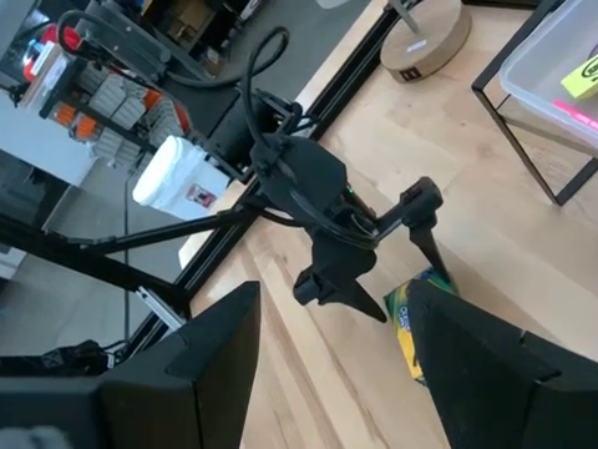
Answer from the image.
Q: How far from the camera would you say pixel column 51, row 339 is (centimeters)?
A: ~414 cm.
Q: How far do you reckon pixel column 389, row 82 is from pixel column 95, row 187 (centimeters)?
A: ~547 cm.
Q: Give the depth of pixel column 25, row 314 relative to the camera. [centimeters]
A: ~525 cm.
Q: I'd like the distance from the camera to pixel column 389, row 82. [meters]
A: ~0.67 m.
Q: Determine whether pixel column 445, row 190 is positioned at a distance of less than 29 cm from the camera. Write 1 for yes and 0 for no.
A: 0
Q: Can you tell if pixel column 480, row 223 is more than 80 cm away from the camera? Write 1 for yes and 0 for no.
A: 0
